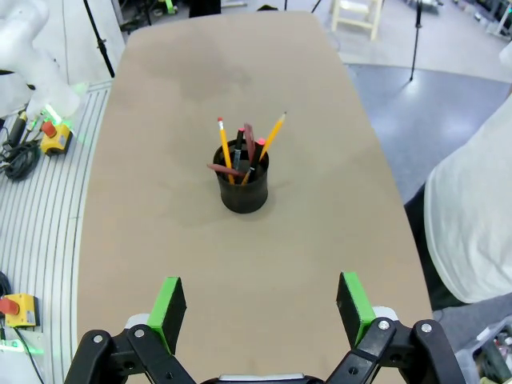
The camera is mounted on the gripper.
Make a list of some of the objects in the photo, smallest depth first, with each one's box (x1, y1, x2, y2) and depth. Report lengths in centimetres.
- black marker: [242, 138, 266, 185], 41.4 cm
- dark red pen: [244, 123, 254, 163], 41.7 cm
- black marker: [234, 127, 245, 170], 41.9 cm
- yellow pencil: [218, 118, 234, 184], 42.2 cm
- black pencil cup: [213, 140, 269, 214], 44.8 cm
- yellow emergency stop box: [4, 294, 38, 327], 47.0 cm
- yellow emergency stop box: [40, 124, 72, 156], 69.0 cm
- black tripod stand: [84, 0, 114, 78], 93.9 cm
- clear plastic bin: [455, 315, 512, 384], 98.3 cm

